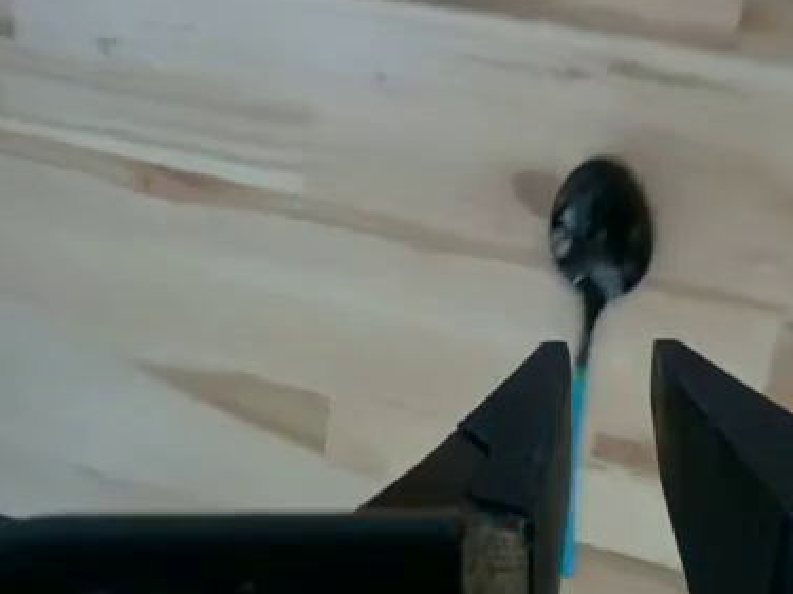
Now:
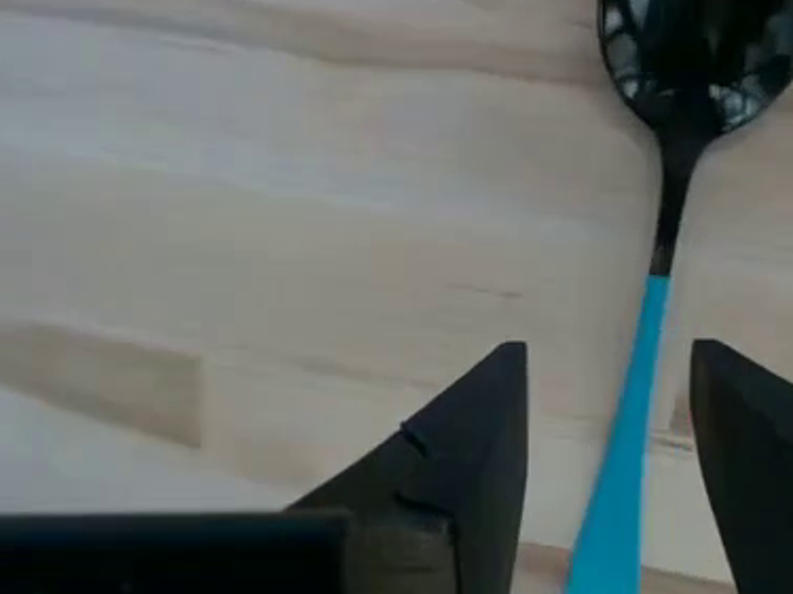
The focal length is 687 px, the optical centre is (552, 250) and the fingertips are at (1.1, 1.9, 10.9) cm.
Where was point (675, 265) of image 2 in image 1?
[590, 362]
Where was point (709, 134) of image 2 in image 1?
[608, 294]
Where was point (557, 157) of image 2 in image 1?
[529, 300]
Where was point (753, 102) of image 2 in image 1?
[626, 282]
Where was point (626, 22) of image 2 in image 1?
[565, 233]
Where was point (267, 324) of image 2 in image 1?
[370, 380]
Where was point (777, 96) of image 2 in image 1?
[641, 278]
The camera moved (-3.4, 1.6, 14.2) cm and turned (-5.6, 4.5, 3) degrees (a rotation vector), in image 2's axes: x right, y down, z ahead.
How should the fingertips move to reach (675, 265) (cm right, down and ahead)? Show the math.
In image 1: (590, 362)
Lens distortion: small
Corrected for the turn = (590, 362) rotated by (5.6, -4.5, -3) degrees = (540, 293)
Disparity in x = 540 - 675 = -135 px
Pixels from centre = 540 - 552 = -12 px
Depth = (focal length * move right - pixels from centre * move ahead) / disparity = (687 * (-3.4) - (-12) * 14.2) / (-135) = (-2335.8 - (-170.4)) / (-135) = -2165.4 / (-135) = 16.0 cm
Right of the camera = (x - centre x) * depth / focal length = (675 - 552) * 16.0 / 687 = 2.9 cm
Down from the camera = (y - centre y) * depth / focal length = (265 - 250) * 16.0 / 687 = 0.3 cm
Offset = (right, down, depth) - fingertips = (2.9, 0.3, 16.0) - (1.1, 1.9, 10.9) = (1.8, -1.6, 5.1) cm
Would closing now pinch that exact spot? no
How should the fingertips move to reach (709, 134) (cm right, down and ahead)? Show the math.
In image 1: (608, 294)
Lens distortion: small
Corrected for the turn = (608, 294) rotated by (5.6, -4.5, -3) degrees = (554, 225)
Disparity in x = 554 - 709 = -155 px
Pixels from centre = 554 - 552 = 2 px
Depth = (focal length * move right - pixels from centre * move ahead) / disparity = (687 * (-3.4) - 2 * 14.2) / (-155) = (-2335.8 - 28.4) / (-155) = -2364.2 / (-155) = 15.3 cm
Right of the camera = (x - centre x) * depth / focal length = (709 - 552) * 15.3 / 687 = 3.5 cm
Down from the camera = (y - centre y) * depth / focal length = (134 - 250) * 15.3 / 687 = -2.6 cm
Offset = (right, down, depth) - fingertips = (3.5, -2.6, 15.3) - (1.1, 1.9, 10.9) = (2.4, -4.5, 4.4) cm
Would closing now pinch that exact spot? no
